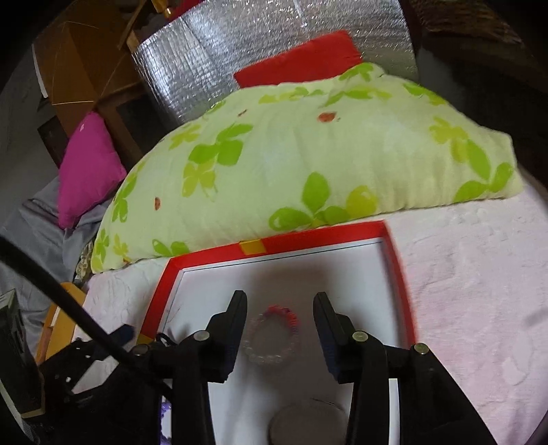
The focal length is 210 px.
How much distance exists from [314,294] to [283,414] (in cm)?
10.9

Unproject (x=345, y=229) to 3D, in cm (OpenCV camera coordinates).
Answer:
(6.4, -1.1, 19.2)

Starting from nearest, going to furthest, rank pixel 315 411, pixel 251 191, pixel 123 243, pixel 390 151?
pixel 315 411, pixel 390 151, pixel 251 191, pixel 123 243

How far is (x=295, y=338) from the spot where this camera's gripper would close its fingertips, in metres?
0.06

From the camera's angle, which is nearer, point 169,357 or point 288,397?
point 169,357

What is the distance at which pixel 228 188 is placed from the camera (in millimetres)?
236

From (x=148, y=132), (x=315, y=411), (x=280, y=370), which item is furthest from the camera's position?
(x=148, y=132)

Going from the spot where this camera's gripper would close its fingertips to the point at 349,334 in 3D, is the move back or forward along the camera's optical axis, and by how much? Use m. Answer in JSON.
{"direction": "back", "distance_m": 0.049}

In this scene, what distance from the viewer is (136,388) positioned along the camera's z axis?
0.155ft

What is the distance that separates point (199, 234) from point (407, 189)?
0.25 metres

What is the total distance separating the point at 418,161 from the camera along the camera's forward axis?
6.62 inches

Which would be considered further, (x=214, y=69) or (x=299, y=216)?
(x=214, y=69)

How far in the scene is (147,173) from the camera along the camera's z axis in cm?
29.9

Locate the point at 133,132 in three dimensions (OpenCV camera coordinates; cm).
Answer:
(-58.5, -44.2, 61.8)

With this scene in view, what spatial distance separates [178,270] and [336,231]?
214 mm

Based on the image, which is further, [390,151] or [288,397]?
[390,151]

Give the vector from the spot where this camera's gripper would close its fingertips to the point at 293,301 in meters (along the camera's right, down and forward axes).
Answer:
(0.013, 0.019, 0.058)

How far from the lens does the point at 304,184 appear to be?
0.678ft

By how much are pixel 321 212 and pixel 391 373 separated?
174 mm

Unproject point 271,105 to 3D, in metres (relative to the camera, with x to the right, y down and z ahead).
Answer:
(-0.010, -0.219, 0.289)

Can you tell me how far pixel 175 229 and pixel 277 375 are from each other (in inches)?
8.84

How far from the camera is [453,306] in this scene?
0.13 metres

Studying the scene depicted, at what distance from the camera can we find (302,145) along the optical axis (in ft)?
0.66

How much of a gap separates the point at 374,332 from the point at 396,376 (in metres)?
0.08

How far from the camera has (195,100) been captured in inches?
25.91

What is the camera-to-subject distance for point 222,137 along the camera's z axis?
265 mm

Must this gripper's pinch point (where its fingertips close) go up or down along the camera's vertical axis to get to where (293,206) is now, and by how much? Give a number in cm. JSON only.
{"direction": "up", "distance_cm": 7.3}
